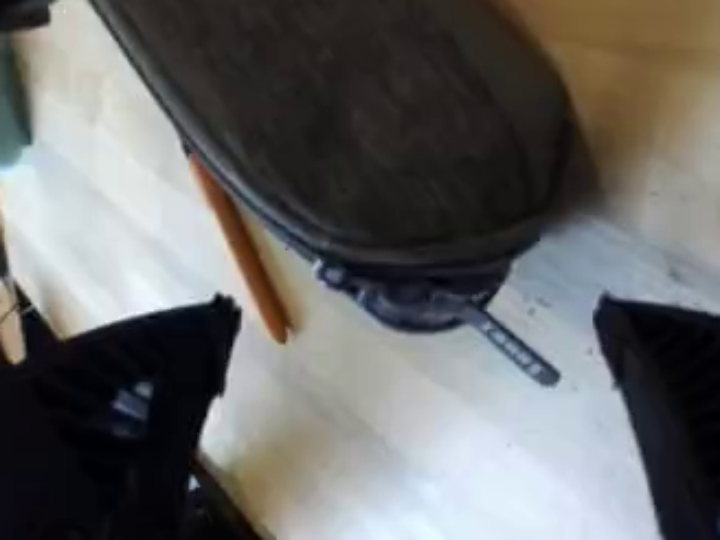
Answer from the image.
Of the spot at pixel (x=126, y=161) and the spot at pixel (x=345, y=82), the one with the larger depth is the spot at pixel (x=126, y=161).
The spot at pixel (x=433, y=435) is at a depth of 12.7 in.
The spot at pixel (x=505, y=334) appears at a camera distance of 8.8 in.
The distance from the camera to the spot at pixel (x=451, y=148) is 8.3 in.
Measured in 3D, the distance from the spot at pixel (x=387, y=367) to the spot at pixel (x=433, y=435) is 1.4 in.
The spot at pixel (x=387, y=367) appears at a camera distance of 13.3 in.
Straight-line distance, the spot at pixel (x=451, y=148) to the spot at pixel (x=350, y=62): 1.5 in.
